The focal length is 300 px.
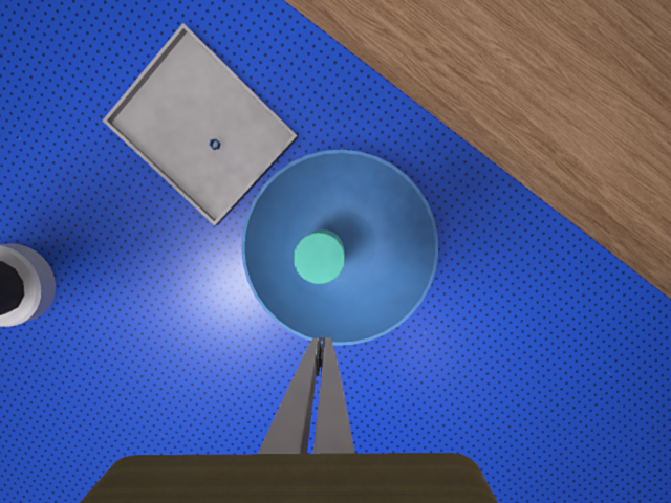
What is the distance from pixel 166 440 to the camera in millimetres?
367

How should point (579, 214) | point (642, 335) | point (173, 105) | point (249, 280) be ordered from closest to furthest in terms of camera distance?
point (249, 280), point (173, 105), point (642, 335), point (579, 214)

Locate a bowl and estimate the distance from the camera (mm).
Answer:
(370, 237), 330 mm

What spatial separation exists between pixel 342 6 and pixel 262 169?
2.729 ft

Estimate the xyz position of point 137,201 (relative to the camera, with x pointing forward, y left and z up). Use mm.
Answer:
(333, 216, 55)

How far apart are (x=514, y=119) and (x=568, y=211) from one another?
325 mm

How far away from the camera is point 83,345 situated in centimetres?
35.4

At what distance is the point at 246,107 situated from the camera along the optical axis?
31.7cm

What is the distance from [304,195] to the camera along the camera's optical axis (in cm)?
31.3

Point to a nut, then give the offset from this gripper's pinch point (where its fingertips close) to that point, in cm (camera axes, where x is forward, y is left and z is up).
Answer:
[216,147], offset (14.5, 11.6, 16.2)

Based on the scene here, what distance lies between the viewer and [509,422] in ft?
1.175

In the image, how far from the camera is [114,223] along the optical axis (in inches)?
13.24

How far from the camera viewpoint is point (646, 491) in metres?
0.366

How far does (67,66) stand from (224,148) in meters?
0.183

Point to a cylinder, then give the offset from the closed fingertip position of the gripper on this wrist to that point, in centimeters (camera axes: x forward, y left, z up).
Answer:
[320,257], offset (10.1, 0.6, 4.8)

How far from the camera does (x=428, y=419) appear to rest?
359mm

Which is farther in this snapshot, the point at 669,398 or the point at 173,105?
the point at 669,398

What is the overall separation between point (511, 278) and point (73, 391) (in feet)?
1.719

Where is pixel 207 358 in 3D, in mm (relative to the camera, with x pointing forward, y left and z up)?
(354, 149, -125)

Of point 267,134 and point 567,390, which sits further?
point 567,390

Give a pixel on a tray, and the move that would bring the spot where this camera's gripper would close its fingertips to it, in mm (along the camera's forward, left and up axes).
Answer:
(194,115), offset (146, 140, 195)
